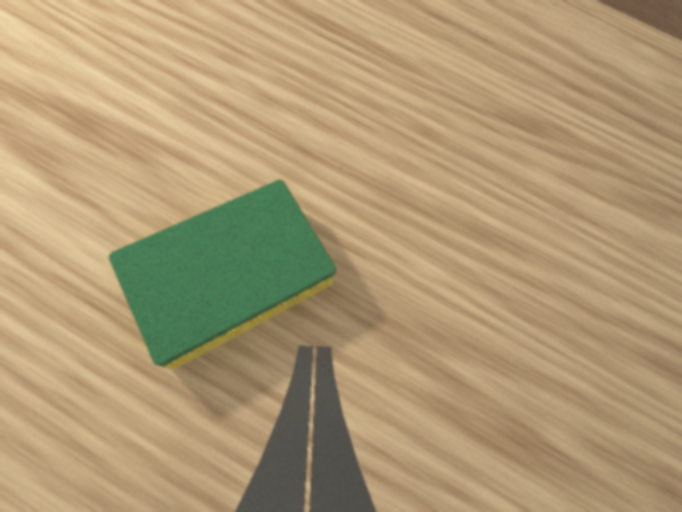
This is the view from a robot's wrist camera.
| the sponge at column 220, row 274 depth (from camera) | 195 mm. |
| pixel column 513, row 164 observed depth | 271 mm. |
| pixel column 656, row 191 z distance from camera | 277 mm. |
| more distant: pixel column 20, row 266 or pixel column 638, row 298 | Pixel column 638, row 298. |
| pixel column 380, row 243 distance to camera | 238 mm. |
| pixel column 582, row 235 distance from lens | 257 mm. |
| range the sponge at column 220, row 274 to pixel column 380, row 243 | 97 mm. |
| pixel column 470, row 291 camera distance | 234 mm. |
